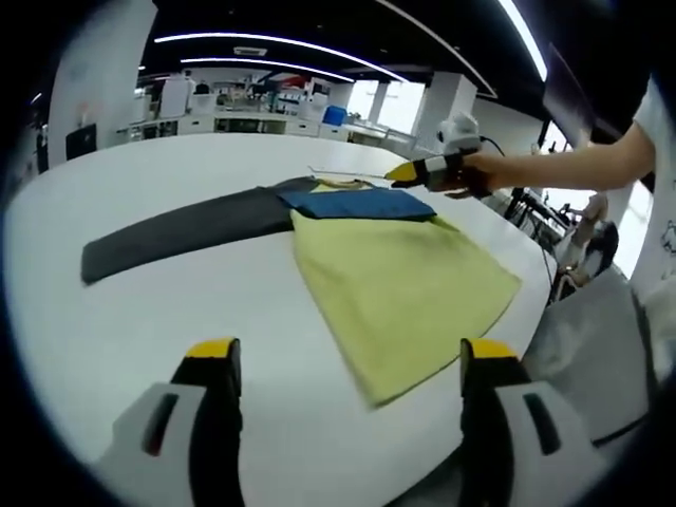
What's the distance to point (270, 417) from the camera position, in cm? 10.8 cm
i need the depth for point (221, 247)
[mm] 231 mm
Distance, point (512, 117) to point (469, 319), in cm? 563.4 cm
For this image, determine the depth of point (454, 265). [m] 0.323 m
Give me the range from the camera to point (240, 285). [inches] 7.7 in
